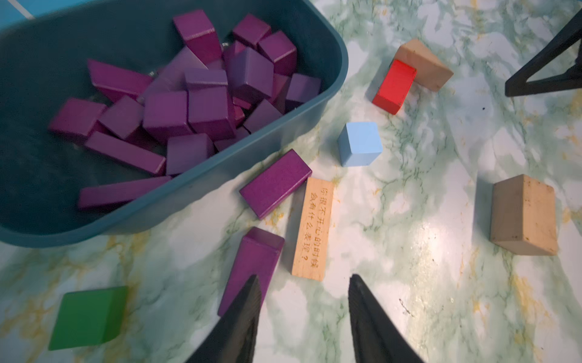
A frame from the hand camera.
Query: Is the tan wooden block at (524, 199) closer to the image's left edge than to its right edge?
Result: no
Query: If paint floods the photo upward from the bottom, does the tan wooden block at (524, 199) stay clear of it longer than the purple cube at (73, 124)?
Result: no
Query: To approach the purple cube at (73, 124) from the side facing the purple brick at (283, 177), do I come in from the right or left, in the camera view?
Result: right
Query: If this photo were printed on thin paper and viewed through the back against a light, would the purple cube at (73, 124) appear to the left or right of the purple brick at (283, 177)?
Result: right
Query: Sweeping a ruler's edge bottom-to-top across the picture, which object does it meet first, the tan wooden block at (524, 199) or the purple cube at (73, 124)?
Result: the tan wooden block
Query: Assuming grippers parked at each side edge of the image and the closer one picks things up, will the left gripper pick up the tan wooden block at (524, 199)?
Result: no
